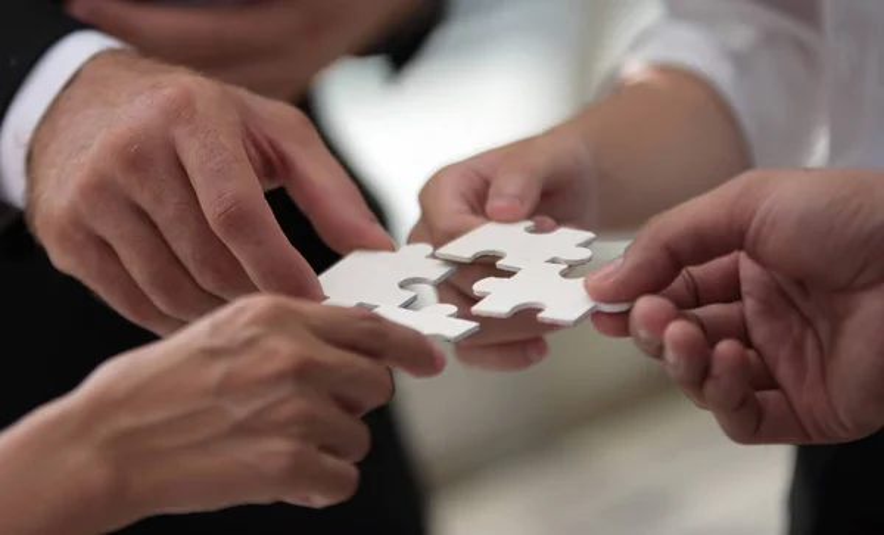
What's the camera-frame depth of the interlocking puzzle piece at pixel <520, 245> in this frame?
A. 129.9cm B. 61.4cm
B
